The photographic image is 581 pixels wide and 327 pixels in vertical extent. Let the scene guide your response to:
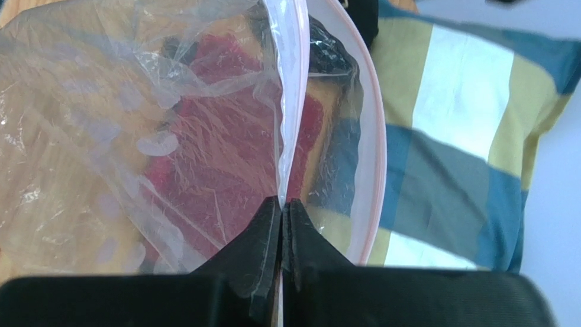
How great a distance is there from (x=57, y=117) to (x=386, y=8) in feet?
1.855

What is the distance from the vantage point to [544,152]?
2.160 ft

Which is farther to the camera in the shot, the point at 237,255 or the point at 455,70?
the point at 455,70

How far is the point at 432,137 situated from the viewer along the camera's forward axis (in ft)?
1.915

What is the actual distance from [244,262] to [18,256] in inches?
12.84

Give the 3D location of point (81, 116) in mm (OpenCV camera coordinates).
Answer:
(-169, -38, 302)

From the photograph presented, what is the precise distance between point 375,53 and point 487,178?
266 mm

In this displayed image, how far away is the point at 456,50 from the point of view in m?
0.617

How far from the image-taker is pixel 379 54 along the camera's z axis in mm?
634

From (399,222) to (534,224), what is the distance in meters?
0.259

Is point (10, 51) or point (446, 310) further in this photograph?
point (10, 51)

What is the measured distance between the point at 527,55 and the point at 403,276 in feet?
2.435

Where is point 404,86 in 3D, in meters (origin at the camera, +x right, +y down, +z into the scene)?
(0.179, -0.121, 0.605)

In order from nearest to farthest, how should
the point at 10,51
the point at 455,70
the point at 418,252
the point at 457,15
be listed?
the point at 10,51 < the point at 418,252 < the point at 455,70 < the point at 457,15

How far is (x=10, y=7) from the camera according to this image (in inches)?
12.17

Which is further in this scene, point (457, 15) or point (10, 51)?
point (457, 15)

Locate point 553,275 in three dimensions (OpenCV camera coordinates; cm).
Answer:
(40.7, 17.3, 59.5)

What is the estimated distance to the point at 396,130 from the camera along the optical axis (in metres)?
0.588

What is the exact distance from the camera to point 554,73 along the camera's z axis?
2.163 feet

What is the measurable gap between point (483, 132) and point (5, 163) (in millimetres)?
609

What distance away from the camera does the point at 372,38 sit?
593 millimetres

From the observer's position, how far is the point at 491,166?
592 mm

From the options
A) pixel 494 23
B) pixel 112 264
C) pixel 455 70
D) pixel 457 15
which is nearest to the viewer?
pixel 112 264
